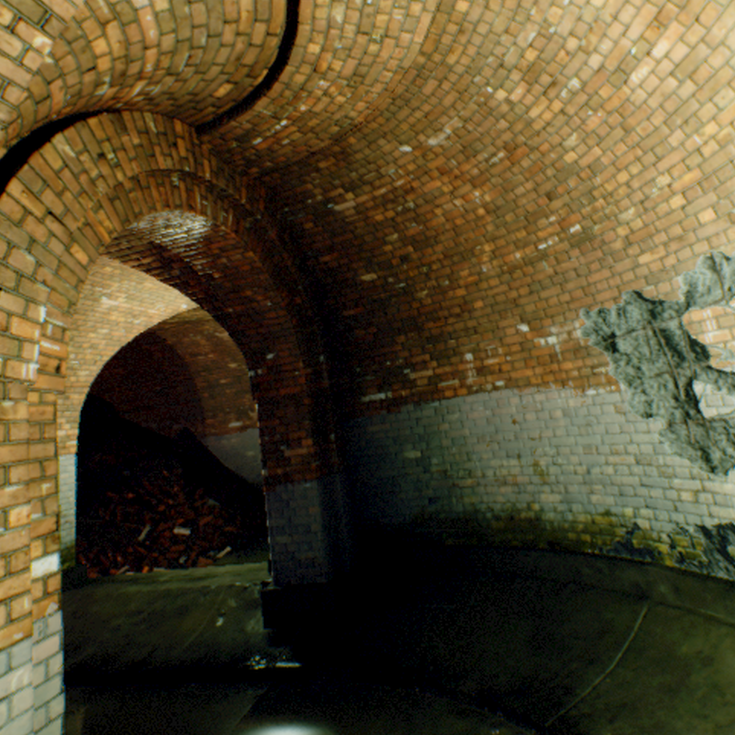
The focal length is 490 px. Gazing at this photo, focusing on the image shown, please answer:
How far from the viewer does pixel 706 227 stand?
3.19 meters

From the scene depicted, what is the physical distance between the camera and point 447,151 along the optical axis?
14.0 feet

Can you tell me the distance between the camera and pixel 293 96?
3.56 metres

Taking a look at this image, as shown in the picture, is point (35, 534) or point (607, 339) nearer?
point (35, 534)

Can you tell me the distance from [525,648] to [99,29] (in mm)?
5247

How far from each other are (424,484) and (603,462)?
2.10 m

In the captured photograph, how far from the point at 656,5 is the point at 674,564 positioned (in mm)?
4105

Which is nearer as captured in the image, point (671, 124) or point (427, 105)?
point (671, 124)

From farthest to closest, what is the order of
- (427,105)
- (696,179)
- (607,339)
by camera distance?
(607,339)
(427,105)
(696,179)

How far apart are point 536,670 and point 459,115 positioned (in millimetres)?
4542

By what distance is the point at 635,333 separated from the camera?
4.05 metres

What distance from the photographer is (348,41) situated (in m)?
3.05

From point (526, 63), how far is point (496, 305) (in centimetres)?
248

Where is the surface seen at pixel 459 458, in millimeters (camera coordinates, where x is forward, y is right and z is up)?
(5675, 1082, -1023)

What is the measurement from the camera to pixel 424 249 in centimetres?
531

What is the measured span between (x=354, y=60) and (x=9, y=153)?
2137 millimetres

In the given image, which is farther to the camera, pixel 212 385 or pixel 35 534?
pixel 212 385

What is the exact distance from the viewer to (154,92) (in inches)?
127

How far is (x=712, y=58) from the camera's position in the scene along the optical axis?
2463 millimetres

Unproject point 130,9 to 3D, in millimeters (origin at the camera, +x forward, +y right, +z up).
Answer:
(2430, -1208, 1836)

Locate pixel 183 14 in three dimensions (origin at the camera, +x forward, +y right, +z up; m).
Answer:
(2.63, -1.02, 1.98)

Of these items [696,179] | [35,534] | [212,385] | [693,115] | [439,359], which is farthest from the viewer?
[212,385]

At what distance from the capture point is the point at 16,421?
2387mm
